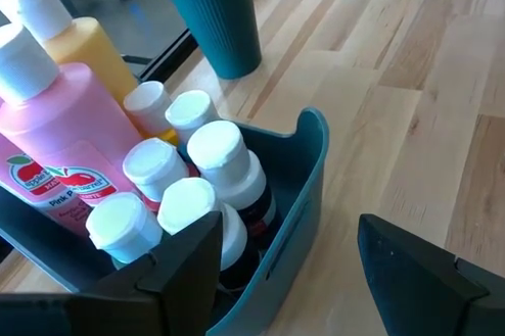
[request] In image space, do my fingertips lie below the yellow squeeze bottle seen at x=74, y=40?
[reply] yes
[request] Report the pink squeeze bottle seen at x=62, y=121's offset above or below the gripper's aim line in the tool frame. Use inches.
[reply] up: 1.1
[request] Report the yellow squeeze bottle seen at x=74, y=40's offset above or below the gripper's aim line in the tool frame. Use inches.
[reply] up: 2.5
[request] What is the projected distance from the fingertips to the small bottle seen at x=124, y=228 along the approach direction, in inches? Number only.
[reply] 1.1
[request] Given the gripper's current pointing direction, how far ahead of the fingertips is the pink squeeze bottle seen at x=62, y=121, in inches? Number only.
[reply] 1.8
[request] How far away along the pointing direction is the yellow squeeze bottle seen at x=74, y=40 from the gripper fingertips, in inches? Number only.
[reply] 3.9
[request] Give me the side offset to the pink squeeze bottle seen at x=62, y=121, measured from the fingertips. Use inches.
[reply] left: 3.8
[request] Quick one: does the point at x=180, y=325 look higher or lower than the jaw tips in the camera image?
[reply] lower
